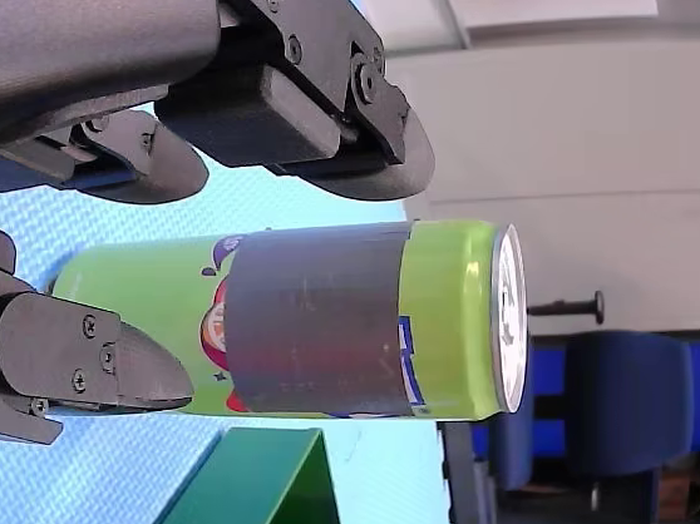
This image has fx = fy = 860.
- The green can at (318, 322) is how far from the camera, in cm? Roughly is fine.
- 22 cm
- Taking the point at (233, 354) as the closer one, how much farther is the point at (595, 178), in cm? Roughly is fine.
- 213 cm
